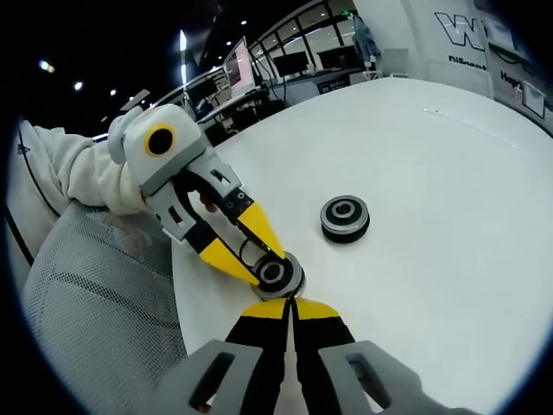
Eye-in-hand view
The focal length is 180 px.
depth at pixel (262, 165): 31.4cm
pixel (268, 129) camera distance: 47.3cm
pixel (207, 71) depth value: 357.0cm
